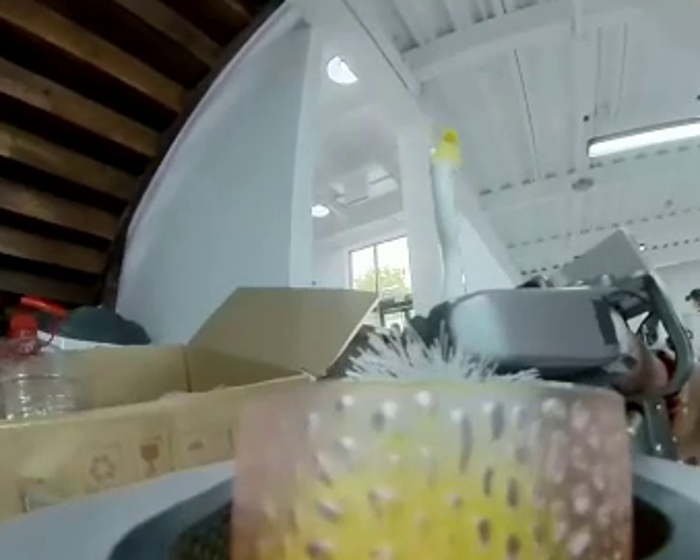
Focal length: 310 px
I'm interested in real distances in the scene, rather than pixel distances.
As the crow flies, the spot at (473, 91) to the spot at (368, 306) is 6 ft.
Between the spot at (612, 505) and the spot at (368, 306), the one that comes first in depth is the spot at (612, 505).
Judging by eye, the spot at (267, 156) is 4 ft from the camera.
